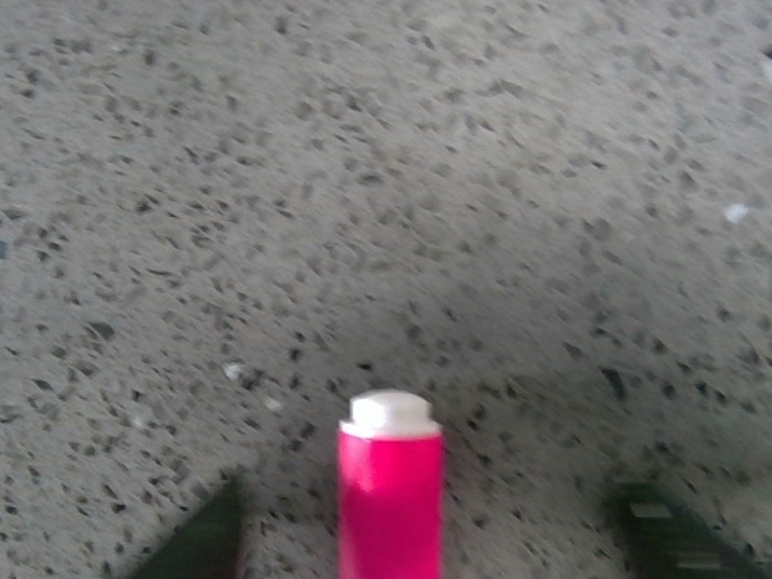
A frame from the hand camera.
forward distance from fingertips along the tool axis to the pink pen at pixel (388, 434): 0.6 cm.
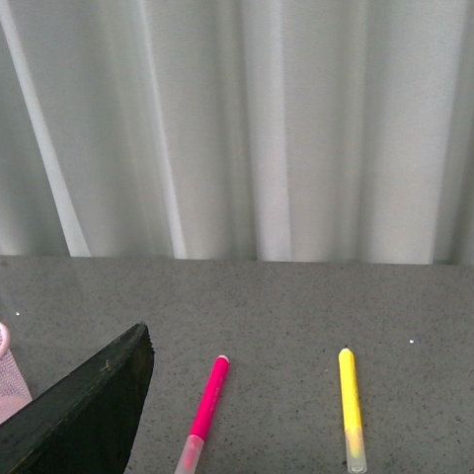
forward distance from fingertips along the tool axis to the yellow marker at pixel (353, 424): 17.1 cm.
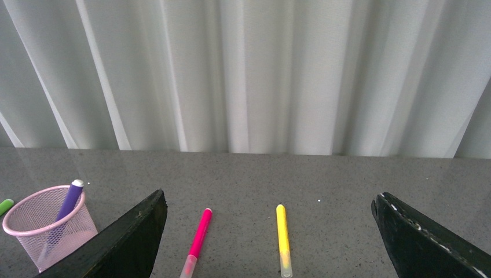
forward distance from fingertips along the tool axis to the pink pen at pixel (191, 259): 15.6 cm.
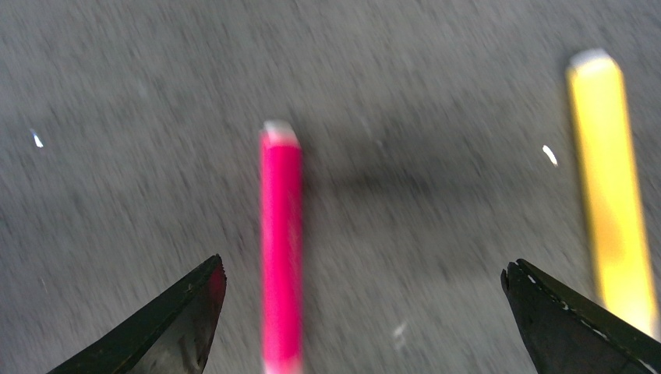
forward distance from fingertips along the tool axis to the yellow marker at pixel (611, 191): 4.7 cm.
